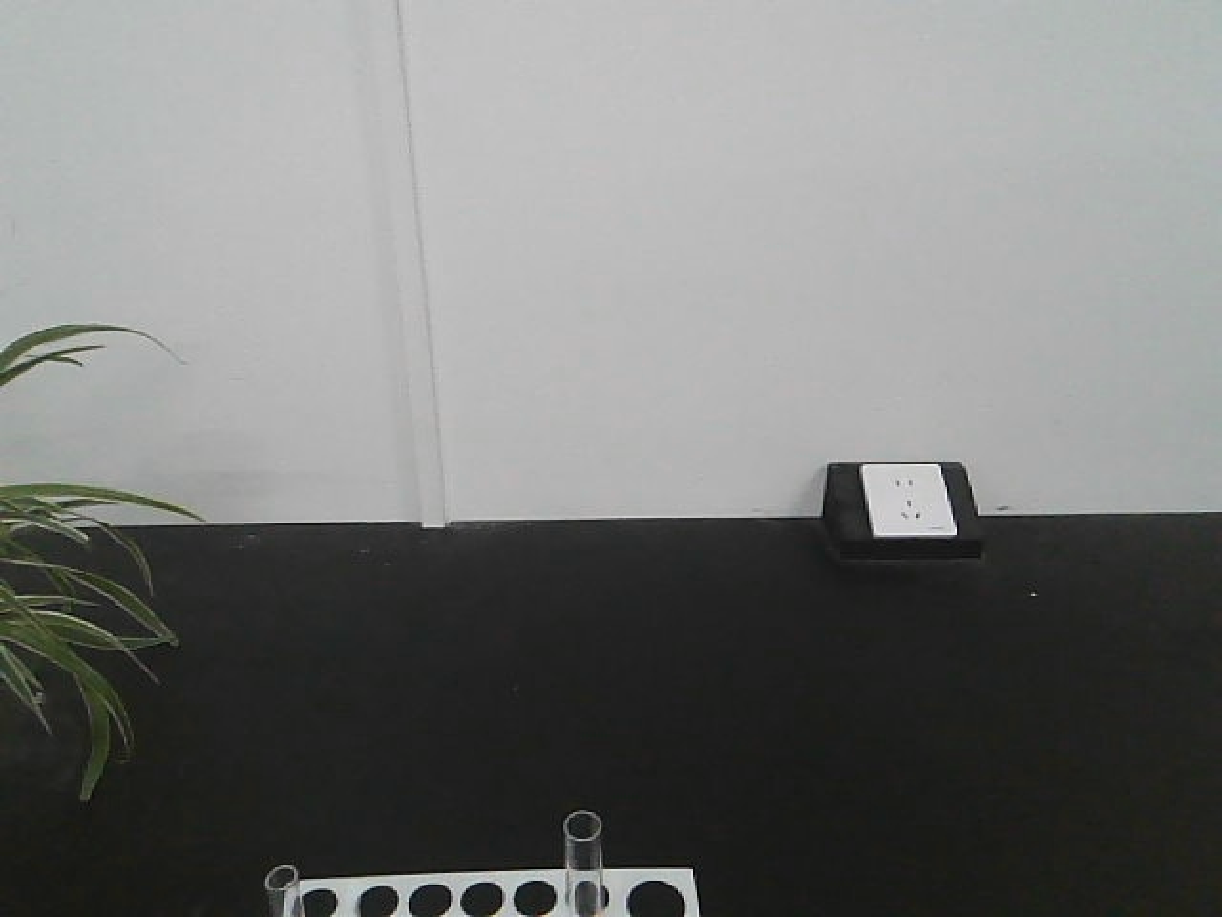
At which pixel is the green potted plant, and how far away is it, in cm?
(84, 621), 65.8 cm
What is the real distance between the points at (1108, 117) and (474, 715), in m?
0.79
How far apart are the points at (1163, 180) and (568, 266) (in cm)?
58.1
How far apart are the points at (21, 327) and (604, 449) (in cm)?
60.4
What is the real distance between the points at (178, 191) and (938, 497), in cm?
82.2
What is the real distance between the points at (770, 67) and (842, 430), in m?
0.38
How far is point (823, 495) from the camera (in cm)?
103.6
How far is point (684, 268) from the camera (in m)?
0.94
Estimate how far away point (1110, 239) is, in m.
0.94
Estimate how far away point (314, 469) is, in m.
1.02
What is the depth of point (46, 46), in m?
0.84
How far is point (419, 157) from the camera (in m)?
0.89
